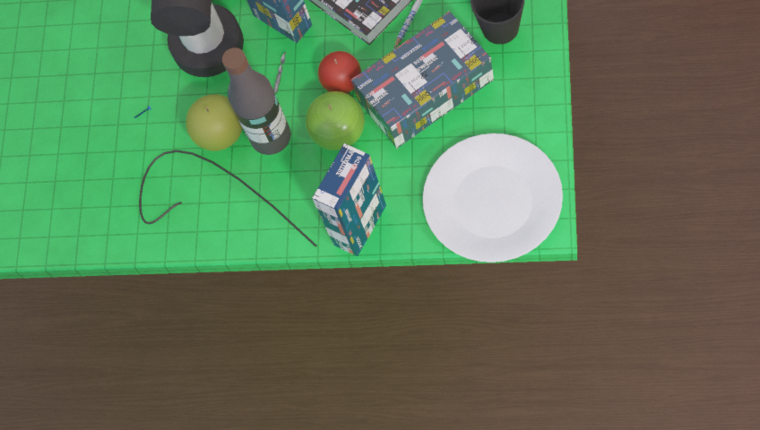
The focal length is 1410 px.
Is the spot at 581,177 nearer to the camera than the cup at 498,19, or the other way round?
the cup at 498,19
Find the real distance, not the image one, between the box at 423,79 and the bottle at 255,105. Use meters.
0.24 meters
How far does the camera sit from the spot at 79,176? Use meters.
2.02 meters
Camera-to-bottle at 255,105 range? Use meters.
1.86 meters
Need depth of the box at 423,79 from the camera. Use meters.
1.93 meters
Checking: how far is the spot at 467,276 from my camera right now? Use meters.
2.85 meters
